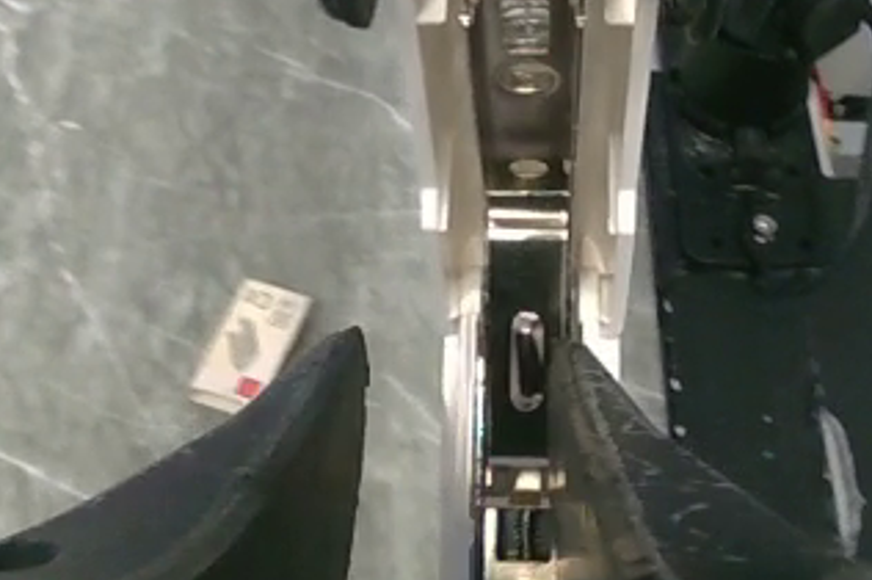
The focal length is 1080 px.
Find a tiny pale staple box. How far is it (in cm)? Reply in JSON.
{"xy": [255, 338], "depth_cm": 45.0}
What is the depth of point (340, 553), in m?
0.139
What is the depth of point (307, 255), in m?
0.491
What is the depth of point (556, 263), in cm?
14.8
